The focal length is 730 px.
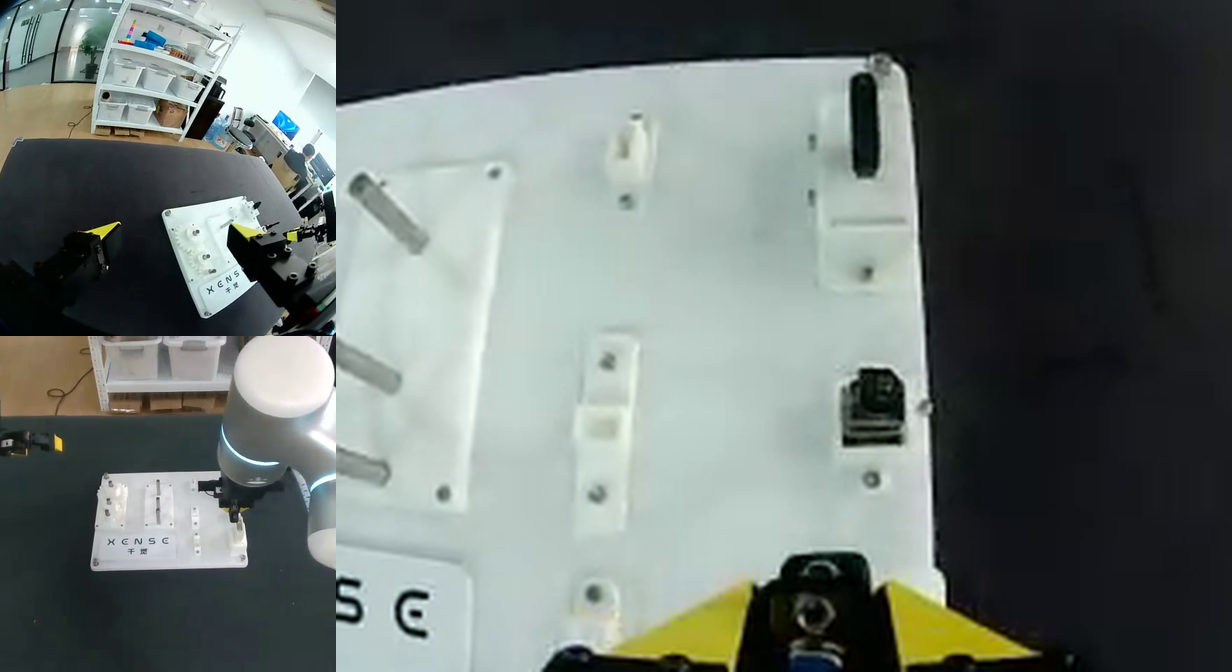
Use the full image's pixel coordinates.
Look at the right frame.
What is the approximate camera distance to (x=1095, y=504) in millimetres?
202

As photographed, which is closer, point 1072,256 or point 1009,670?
point 1009,670

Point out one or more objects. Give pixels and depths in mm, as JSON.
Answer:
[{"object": "board", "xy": [723, 263], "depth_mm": 227}, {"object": "small dark socket", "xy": [875, 405], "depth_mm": 180}, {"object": "slot socket", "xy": [861, 128], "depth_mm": 192}]

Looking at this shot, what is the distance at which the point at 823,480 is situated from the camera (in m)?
0.203

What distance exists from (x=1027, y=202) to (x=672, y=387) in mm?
133

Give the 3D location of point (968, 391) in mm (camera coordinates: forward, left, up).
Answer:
(217, -56, -17)

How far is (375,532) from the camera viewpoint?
0.671 ft

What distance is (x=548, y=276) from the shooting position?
0.755 ft

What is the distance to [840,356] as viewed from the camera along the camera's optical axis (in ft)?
0.704

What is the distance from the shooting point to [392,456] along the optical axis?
207 millimetres

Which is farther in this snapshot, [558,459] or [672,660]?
[558,459]

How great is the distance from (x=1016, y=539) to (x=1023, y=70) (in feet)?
0.566

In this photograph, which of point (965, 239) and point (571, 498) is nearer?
point (571, 498)

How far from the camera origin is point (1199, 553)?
193mm

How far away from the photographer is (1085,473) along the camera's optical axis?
205 mm

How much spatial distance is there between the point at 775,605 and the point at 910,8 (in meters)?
0.244

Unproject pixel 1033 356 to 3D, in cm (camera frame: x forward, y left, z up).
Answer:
(21.9, -7.8, -0.7)

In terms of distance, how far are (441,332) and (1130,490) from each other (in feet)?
0.734
